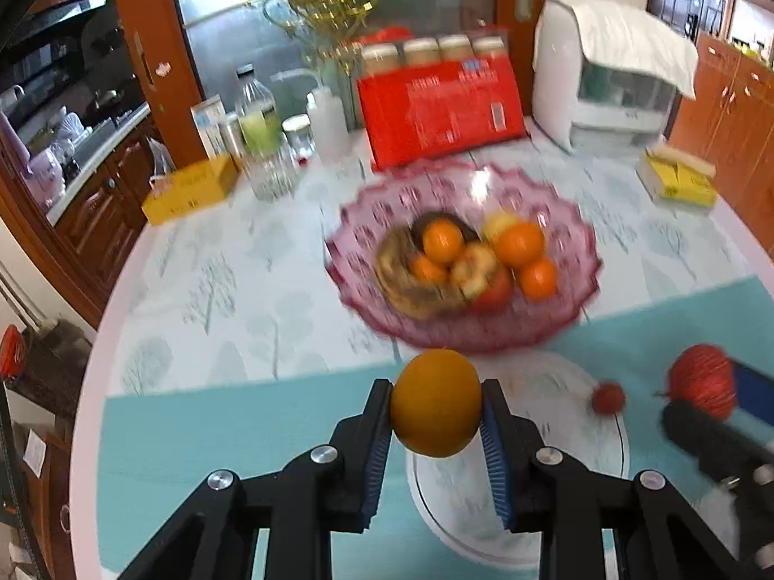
Query: If the small orange near <537, 280> had to be moved to sit on the centre marker, should it go left or right?
Result: Left
Query: If you ran a tape measure from the lens to each object, which of the yellow fruit near <437, 395> or the red package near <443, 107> would give the larger reading?
Result: The red package
Query: When packing a bag, which of the red package or the small orange near <537, 280> is the bulkier item to fit in?
Result: The red package
Query: Switching sharp focus from the yellow fruit near <437, 395> to the red package, should the focus distance move nearer or farther?
Result: Farther
